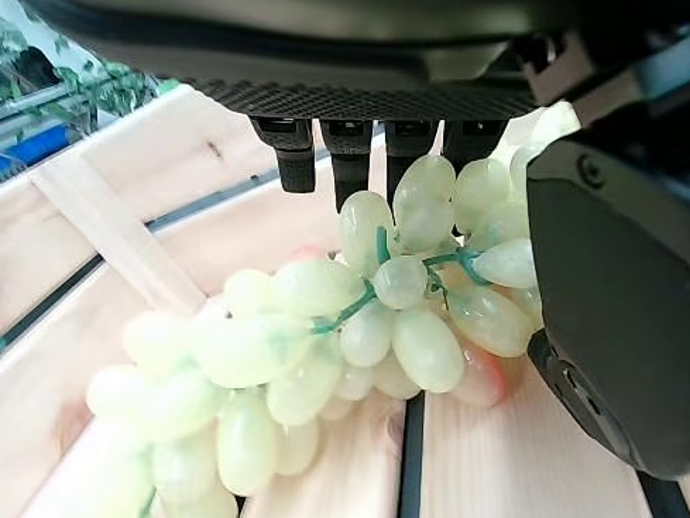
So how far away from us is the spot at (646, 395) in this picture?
64 mm
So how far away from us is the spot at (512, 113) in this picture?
74 mm
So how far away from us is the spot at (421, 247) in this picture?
131 mm
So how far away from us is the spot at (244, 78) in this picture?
61 mm
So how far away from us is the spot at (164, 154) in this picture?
283 mm
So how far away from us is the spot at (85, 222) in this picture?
298 mm
